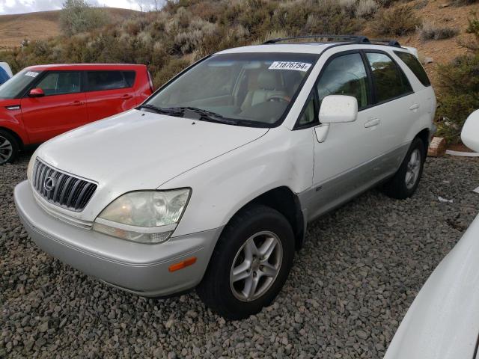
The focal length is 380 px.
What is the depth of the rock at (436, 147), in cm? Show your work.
Edges: (436, 136), (436, 157)
Actual size ≈ 32.6 cm
Size in the image = 157 - 136 = 21 px
Distance = focal length · actual size / size in the image = 380 · 32.6 / 21 = 589.9 cm
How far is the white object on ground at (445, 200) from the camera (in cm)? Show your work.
Edges: (437, 198), (453, 202)
Actual size ≈ 18.8 cm
Size in the image = √((453 - 437)² + (202 - 198)²) = 16 px
Distance = focal length · actual size / size in the image = 380 · 18.8 / 16 = 446.5 cm
